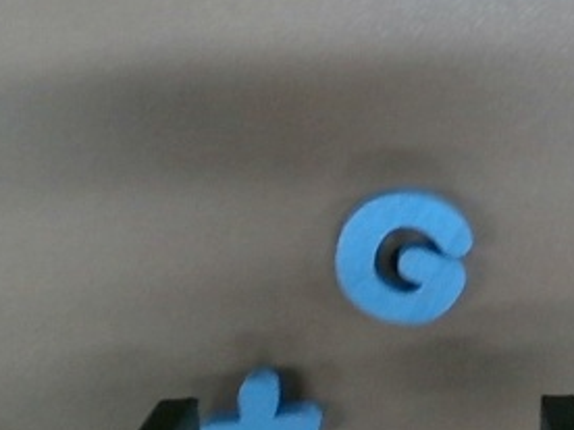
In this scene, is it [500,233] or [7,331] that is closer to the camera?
[500,233]

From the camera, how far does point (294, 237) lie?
19.7 cm

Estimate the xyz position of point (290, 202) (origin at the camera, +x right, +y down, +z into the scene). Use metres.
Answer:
(0.001, -0.003, 0.195)

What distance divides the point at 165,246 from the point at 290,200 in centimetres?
3.2

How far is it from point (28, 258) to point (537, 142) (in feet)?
0.413

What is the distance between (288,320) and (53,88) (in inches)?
3.08

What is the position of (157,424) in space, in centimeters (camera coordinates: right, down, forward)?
(-2.3, 3.8, 15.4)

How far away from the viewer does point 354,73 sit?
18.6 cm

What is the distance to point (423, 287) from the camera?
191 mm

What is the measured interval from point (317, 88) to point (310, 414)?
0.258ft

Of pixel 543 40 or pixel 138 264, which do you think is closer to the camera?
pixel 543 40

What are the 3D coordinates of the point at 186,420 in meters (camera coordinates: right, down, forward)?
(-0.018, 0.037, 0.156)

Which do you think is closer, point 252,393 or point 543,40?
point 543,40

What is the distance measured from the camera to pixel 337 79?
0.187 m

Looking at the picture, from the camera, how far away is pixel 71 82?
19.7 centimetres

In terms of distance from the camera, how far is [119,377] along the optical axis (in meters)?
0.212

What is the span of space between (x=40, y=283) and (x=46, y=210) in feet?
0.060

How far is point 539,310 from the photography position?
0.629 ft

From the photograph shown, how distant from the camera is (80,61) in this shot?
0.640ft

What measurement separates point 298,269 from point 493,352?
0.171 feet

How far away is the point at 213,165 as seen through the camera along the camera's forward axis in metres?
0.196
